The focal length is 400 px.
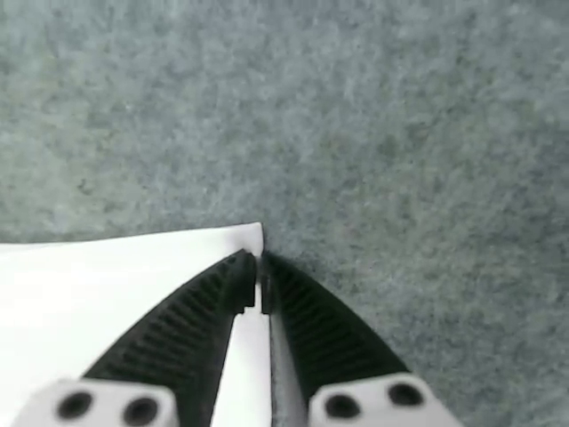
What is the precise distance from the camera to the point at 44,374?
135mm

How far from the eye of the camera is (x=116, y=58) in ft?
0.34

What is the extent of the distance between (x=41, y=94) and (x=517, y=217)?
0.434 ft

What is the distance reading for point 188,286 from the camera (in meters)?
0.10

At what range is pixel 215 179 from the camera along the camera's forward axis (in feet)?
0.37

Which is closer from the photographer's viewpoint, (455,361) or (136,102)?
(136,102)

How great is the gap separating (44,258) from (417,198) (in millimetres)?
110

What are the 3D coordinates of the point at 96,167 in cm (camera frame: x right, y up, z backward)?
(-5.0, 1.1, -11.1)

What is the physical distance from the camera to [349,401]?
0.07 metres

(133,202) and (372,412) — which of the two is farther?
(133,202)

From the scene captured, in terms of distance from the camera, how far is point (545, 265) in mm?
117

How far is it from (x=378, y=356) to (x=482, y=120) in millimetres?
65

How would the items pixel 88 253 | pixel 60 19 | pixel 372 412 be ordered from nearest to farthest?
pixel 372 412 → pixel 60 19 → pixel 88 253

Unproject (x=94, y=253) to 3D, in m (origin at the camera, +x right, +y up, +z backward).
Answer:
(-0.055, -0.013, -0.120)

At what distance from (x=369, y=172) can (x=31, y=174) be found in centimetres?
9.3

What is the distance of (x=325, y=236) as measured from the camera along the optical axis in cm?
11.6

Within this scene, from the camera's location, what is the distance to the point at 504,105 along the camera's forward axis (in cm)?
10.3

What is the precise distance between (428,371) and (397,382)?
6.1 centimetres

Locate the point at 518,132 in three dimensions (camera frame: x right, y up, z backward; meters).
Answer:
(0.062, 0.020, -0.105)

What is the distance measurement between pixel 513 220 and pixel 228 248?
81 mm

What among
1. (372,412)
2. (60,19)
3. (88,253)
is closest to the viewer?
(372,412)

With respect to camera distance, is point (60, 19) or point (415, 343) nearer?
point (60, 19)

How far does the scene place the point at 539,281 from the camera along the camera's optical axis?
0.390ft
